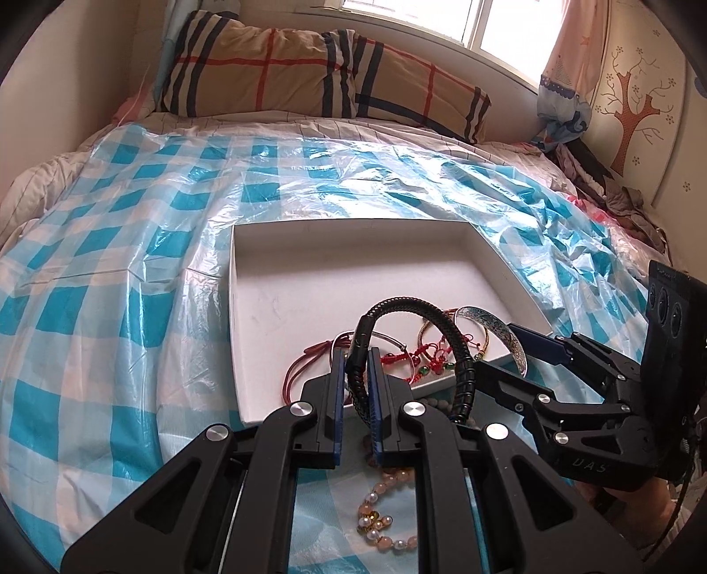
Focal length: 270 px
- For this image, determine the depth of point (554, 282). (in m)
= 0.29
- Which of these is closer to the viewer: point (477, 247) or point (286, 415)?
= point (286, 415)
- What depth does the camera see point (530, 425) at? (in m)
= 0.10
